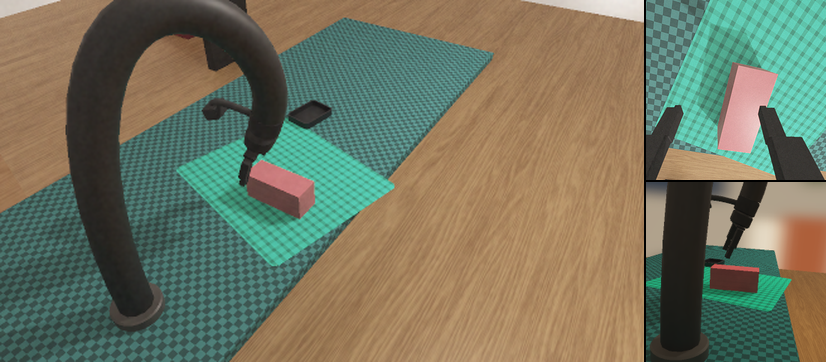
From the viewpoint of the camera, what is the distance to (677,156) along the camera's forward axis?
1.273m

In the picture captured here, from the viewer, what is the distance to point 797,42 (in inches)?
9.25

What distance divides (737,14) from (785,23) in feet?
0.282

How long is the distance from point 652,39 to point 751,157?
33.8 cm

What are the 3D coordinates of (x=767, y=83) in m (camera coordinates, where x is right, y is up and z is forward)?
(0.046, 0.010, 0.179)

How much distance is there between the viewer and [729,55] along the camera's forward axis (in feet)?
0.728

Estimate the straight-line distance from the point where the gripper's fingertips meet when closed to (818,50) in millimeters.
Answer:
234

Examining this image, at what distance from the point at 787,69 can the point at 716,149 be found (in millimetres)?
240

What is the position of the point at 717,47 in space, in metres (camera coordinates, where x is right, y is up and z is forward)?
(-0.034, 0.077, 0.214)

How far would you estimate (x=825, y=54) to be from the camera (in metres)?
0.251

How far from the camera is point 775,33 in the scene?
223mm

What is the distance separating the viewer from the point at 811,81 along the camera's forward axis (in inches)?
10.43

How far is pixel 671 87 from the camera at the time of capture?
8.75 inches

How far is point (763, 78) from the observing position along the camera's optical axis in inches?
6.95

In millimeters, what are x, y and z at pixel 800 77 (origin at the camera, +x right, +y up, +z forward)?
(132, 25, 258)

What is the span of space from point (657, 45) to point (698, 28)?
78mm

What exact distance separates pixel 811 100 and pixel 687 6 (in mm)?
308

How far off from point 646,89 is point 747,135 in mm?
209

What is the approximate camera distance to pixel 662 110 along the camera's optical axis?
0.232m
